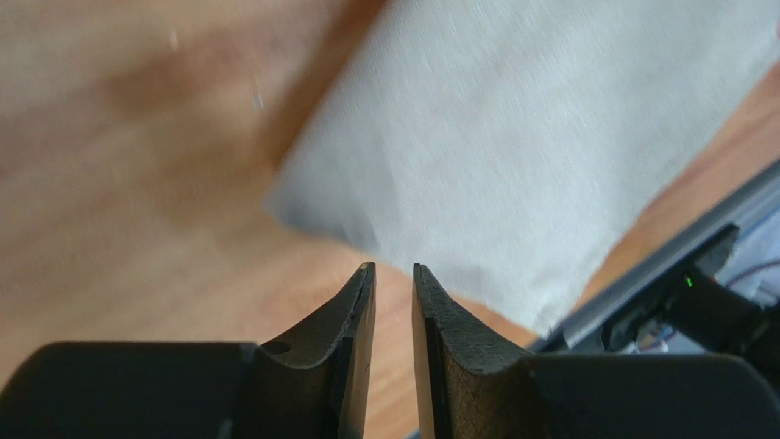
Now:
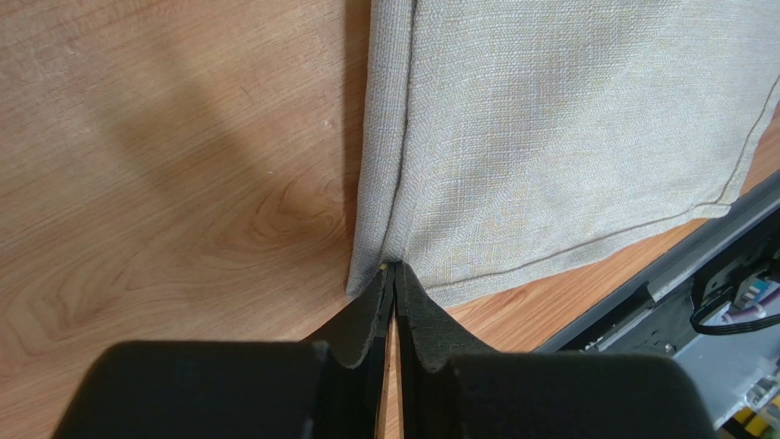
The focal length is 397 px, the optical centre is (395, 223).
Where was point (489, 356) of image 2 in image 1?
on the gripper
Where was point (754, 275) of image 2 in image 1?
[652, 321]
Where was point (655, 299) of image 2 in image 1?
[569, 344]
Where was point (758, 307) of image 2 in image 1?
[662, 343]
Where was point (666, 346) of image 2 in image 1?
hidden
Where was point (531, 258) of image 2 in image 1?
hidden
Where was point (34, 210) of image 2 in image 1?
[89, 331]
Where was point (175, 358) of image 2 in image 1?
on the gripper
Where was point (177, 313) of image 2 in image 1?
hidden
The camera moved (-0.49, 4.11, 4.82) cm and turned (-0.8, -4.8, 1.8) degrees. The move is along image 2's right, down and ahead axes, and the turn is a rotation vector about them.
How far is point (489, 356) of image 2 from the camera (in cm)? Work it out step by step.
In image 1: it moves with the camera, so can't triangulate
Depth ≈ 3.3 cm
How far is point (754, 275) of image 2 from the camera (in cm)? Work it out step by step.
In image 1: (652, 321)
Lens distortion: small
With the camera's turn undone = (652, 321) rotated by (0.8, 4.8, -1.8) degrees = (704, 312)
Disparity in x = 704 - 754 = -50 px
Pixels from centre = 704 - 395 = 309 px
Depth = (focal length * move right - pixels from centre * move ahead) / disparity = (397 * (-0.49) - 309 * 4.82) / (-50) = (-194.53 - 1489.38) / (-50) = -1683.91 / (-50) = 33.7 cm
